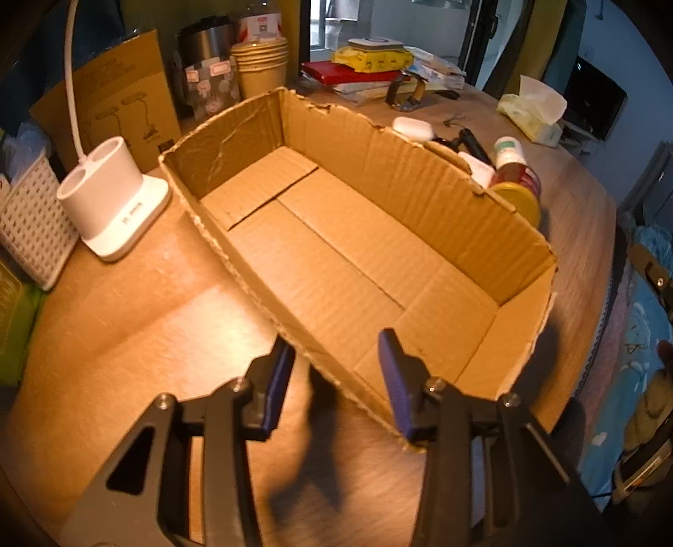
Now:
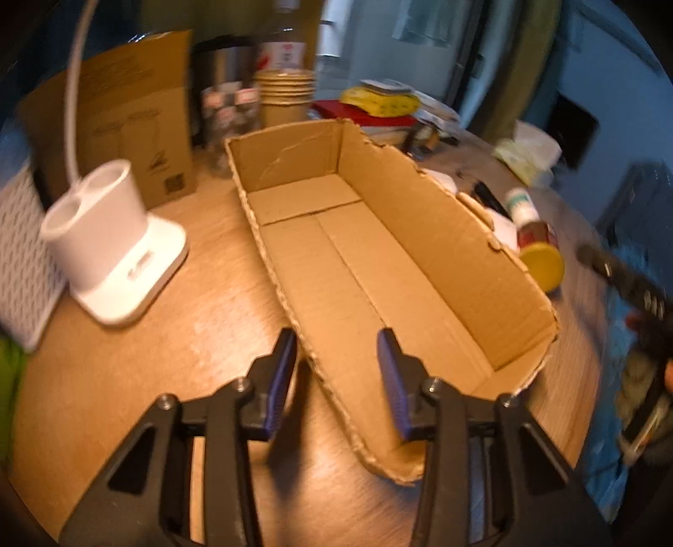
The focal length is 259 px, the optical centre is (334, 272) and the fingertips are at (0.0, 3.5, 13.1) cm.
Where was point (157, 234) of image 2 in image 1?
[148, 189]
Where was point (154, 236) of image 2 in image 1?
[145, 191]
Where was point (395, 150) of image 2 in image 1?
[345, 109]
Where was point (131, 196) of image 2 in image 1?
[126, 161]
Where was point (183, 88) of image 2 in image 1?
[163, 72]
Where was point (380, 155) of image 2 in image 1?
[328, 116]
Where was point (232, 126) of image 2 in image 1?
[211, 94]
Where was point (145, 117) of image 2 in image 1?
[135, 100]
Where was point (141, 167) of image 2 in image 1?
[137, 138]
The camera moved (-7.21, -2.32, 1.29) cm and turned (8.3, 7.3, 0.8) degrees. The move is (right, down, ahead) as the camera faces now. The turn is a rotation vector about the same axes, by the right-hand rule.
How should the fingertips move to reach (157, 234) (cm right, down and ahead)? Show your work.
Same point in image 1: (148, 189)
Lens distortion: too large to triangulate
Depth by eye ≈ 18.0 cm
Right of the camera ≈ -15.0 cm
Down from the camera ≈ -3.2 cm
From the fingertips = (right, down, depth) - fingertips = (-15.0, -3.2, 18.0) - (0.0, 3.5, 13.1) = (-15.0, -6.7, 4.9) cm
Between the fingers? no
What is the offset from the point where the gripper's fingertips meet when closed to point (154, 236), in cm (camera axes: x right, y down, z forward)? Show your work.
Same point in image 1: (145, 191)
Lens distortion: too large to triangulate
Depth by eye ≈ 17.8 cm
Right of the camera ≈ -15.2 cm
Down from the camera ≈ -3.0 cm
From the fingertips = (right, down, depth) - fingertips = (-15.2, -3.0, 17.8) - (0.0, 3.5, 13.1) = (-15.2, -6.5, 4.7) cm
Between the fingers? no
